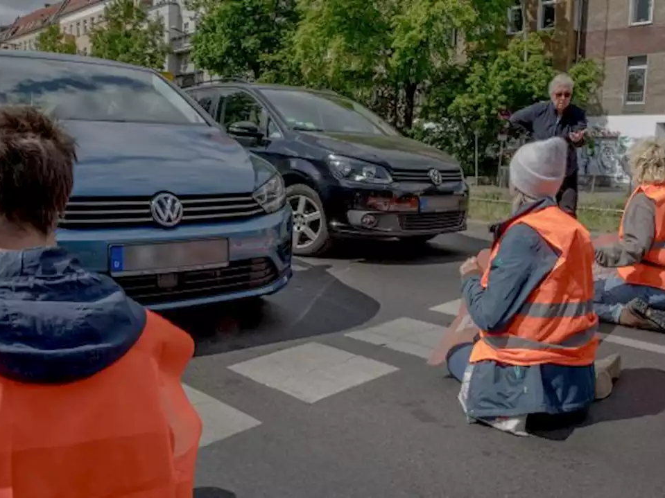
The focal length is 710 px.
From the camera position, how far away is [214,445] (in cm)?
309

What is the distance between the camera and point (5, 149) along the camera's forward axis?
53.6 inches

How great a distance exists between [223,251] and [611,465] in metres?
2.40

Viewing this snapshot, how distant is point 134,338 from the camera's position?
4.32 ft

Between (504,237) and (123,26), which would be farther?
(123,26)

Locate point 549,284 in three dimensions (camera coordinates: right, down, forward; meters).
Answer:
(0.96, 0.16, 3.13)

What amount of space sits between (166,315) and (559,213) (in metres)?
2.84

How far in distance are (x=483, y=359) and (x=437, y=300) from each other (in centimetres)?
250

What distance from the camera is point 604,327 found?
5.25m

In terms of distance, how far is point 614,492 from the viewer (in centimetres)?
278

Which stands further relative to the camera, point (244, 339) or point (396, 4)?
point (396, 4)

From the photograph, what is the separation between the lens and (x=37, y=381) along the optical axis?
1.19 metres

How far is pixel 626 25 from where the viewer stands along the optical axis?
31.0 meters

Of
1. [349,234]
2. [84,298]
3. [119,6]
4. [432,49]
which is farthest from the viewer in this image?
[119,6]

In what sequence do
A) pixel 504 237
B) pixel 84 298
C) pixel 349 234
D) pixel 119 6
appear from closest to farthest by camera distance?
pixel 84 298 → pixel 504 237 → pixel 349 234 → pixel 119 6

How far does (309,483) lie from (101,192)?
197 centimetres

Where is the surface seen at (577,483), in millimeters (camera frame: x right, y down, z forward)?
(989, 946, 2849)

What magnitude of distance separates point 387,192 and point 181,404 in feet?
18.5

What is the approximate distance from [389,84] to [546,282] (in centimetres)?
2728

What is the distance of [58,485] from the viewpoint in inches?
48.9

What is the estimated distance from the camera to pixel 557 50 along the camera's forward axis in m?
32.3

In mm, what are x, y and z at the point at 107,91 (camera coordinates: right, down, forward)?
(-1713, -1201, 5406)

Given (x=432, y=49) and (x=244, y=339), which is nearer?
(x=244, y=339)
